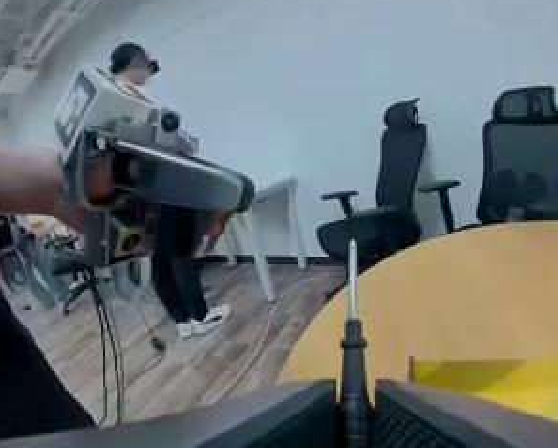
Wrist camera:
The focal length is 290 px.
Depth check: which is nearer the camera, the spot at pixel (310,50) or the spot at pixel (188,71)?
the spot at pixel (310,50)
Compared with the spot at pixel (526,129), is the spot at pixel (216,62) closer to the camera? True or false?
false
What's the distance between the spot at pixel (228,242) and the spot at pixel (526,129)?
roughly 2.46 metres
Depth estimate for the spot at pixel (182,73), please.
roughly 2.46 metres
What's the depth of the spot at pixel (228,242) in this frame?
roughly 2.76 metres
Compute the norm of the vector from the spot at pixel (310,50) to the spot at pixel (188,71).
roughly 1.15 metres
